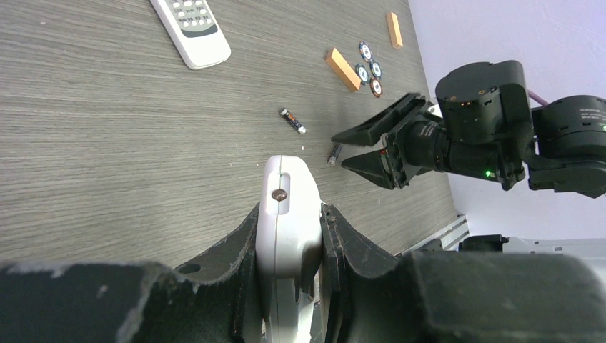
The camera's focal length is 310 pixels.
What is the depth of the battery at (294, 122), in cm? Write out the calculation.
Real span ≈ 4.4 cm
Edge pixels: (281, 109), (305, 133)
Span in the image = sqrt((305 - 281)^2 + (133 - 109)^2) = 34 px
Depth = focal length * real span / span in the image = 310 * 4.4 / 34 = 40.1 cm
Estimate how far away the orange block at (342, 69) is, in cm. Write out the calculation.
Real span ≈ 7.8 cm
Edge pixels: (328, 52), (358, 88)
Span in the image = sqrt((358 - 328)^2 + (88 - 52)^2) = 47 px
Depth = focal length * real span / span in the image = 310 * 7.8 / 47 = 51.4 cm
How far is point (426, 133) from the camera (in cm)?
35.1
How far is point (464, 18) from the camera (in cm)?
75.4
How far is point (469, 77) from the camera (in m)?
0.273
